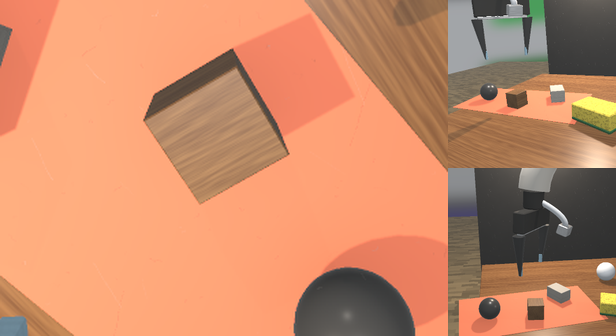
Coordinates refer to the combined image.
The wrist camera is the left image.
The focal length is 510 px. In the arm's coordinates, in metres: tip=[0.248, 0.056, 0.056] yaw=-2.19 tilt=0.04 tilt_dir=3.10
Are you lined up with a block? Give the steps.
Block: pixel (215, 127)
Where the gripper would land: (242, 157)
Offset right in the picture ≈ -0.012 m
Offset up in the picture ≈ 0.013 m
Picture right, in the arm's axes = (cos(yaw), sin(yaw)) = (cos(-2.19), sin(-2.19)) = (-0.580, -0.814)
Picture up, in the arm's axes = (-sin(yaw), cos(yaw)) = (0.814, -0.580)
Move = offset right * picture right + offset up * picture up = -0.012 * (-0.580, -0.814) + 0.013 * (0.814, -0.580) = (0.018, 0.002) m
Goal = tip + move = (0.248, 0.056) + (0.018, 0.002) = (0.266, 0.058) m
Length of the move = sqrt(0.018^2 + 0.002^2) = 0.018 m
Lined up (within 0.02 m)? 0.018 < 0.02, so yes
